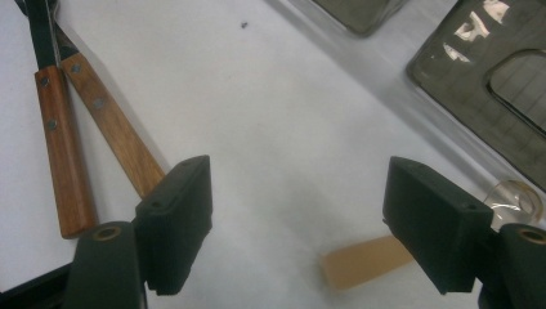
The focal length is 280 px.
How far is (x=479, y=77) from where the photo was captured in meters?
0.137

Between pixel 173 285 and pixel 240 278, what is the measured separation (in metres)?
0.081

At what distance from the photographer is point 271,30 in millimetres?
184

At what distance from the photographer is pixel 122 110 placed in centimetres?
16.5

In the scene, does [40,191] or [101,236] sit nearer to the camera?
[101,236]

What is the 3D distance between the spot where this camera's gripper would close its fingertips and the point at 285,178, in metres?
0.045

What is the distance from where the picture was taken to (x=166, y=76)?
0.566 feet

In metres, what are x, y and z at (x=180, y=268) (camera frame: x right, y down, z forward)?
(-0.023, 0.028, 0.069)

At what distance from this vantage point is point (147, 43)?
17.9 cm

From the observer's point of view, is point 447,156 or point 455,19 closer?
point 455,19

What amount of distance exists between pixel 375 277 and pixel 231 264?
2.82 inches

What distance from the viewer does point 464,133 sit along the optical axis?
6.54 inches

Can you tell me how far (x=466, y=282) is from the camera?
68mm

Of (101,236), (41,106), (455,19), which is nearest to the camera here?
(101,236)

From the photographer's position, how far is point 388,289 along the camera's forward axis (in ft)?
0.467

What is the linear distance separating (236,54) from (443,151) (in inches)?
5.46

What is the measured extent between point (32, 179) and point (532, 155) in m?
0.266

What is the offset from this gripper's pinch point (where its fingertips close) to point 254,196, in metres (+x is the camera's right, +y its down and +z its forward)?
(-0.019, 0.016, 0.042)

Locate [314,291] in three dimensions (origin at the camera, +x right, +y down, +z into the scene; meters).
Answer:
(0.021, 0.070, 0.141)

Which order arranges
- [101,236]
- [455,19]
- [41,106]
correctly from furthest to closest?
[41,106], [455,19], [101,236]

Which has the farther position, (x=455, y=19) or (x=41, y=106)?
(x=41, y=106)

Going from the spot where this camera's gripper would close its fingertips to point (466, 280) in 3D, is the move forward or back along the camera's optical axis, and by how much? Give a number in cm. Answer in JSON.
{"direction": "back", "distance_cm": 4.4}

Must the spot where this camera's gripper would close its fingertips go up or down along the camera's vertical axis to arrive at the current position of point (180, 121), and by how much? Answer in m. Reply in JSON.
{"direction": "up", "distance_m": 0.026}

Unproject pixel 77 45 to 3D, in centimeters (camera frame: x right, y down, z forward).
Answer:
(-12.4, -6.9, 17.7)

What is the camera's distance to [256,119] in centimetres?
16.6

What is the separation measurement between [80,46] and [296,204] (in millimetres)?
168

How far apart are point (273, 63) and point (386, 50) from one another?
0.074m
